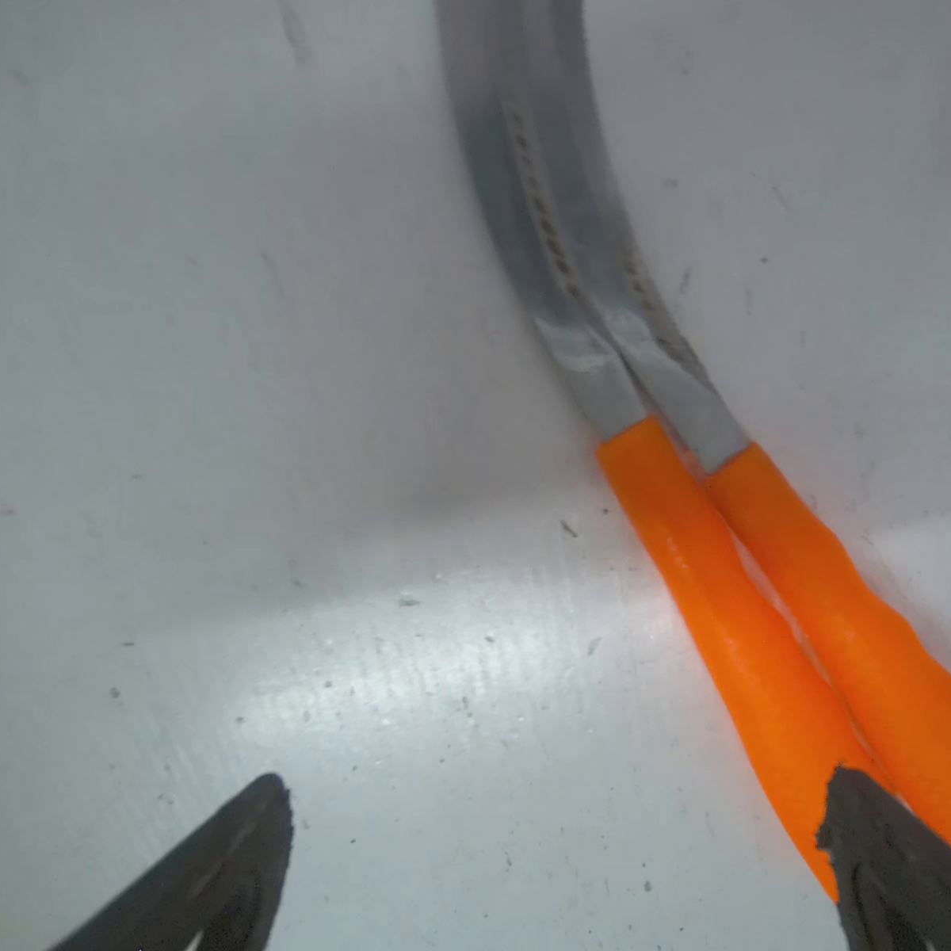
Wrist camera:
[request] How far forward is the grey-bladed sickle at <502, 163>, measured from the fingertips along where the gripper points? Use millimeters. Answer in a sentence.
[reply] The remaining forward travel before the fingers are even with the grey-bladed sickle at <502, 163> is 54 mm.
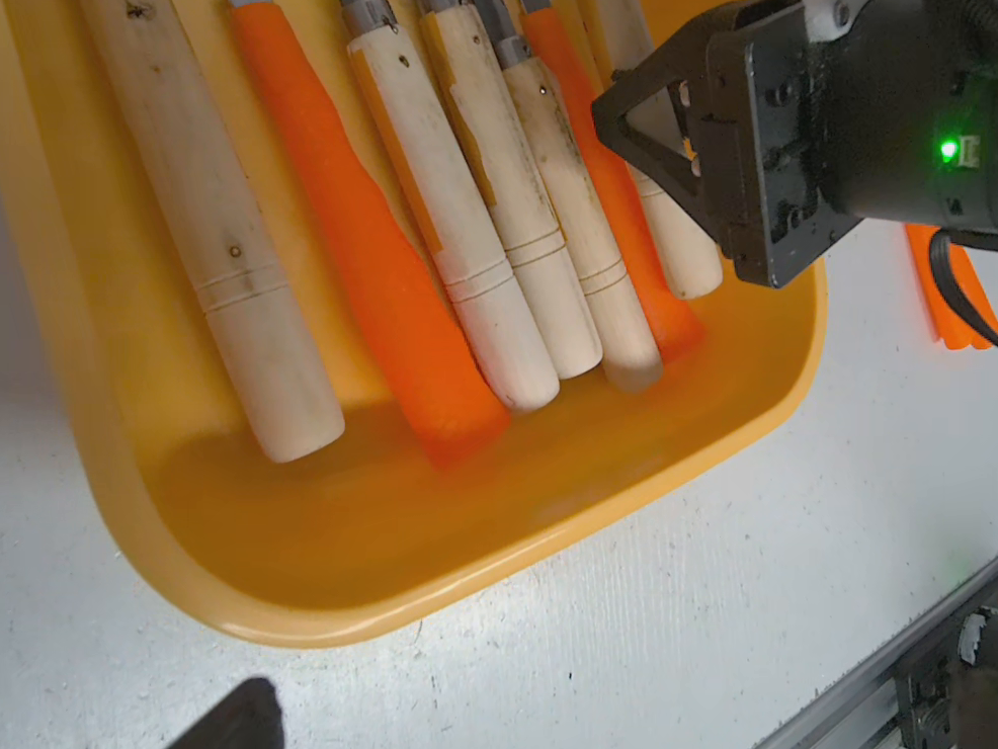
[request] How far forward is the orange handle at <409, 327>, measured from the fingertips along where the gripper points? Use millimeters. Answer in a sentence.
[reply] The remaining forward travel before the fingers are even with the orange handle at <409, 327> is 130 mm.
